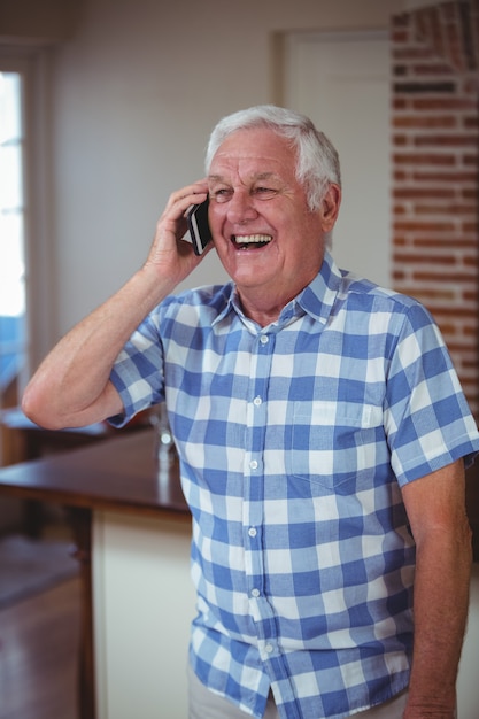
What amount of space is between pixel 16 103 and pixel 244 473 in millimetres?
4151

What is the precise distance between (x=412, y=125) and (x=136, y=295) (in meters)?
2.87

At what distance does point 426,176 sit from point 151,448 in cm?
197

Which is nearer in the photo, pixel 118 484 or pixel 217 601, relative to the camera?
pixel 217 601

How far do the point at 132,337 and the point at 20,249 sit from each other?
12.4 feet

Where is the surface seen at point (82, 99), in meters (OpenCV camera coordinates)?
(-0.80, -1.32, 5.34)

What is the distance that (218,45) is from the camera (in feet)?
16.2

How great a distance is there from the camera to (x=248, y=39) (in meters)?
4.84

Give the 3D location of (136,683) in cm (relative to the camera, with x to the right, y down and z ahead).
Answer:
(-27, 86, 278)

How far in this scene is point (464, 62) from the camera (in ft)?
13.7

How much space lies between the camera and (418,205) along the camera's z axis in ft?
14.4

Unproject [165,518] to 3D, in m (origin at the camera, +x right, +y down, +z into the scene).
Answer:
(-0.17, 0.37, 2.47)

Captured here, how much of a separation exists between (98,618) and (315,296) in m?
1.49

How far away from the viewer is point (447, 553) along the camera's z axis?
152 cm

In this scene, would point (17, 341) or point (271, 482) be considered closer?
point (271, 482)

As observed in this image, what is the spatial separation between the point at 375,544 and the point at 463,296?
2863 millimetres

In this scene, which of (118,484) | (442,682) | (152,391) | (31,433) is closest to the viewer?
(442,682)

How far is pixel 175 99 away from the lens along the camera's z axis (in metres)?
5.07

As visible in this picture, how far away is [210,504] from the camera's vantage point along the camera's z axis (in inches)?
67.0

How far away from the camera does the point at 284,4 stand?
15.5ft

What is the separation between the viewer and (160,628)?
2732mm

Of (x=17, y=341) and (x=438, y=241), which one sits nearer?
(x=438, y=241)

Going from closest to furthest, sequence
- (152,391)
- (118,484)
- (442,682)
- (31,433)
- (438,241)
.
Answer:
(442,682)
(152,391)
(118,484)
(438,241)
(31,433)
